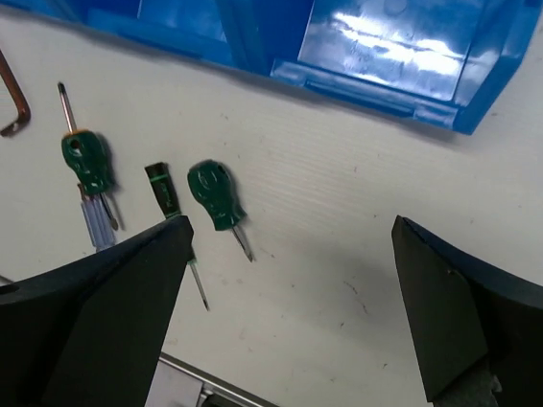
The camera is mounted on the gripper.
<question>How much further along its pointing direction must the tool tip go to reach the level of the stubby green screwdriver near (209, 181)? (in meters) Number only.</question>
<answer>0.112</answer>
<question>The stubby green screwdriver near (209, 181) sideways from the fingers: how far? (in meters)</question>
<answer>left 0.074</answer>
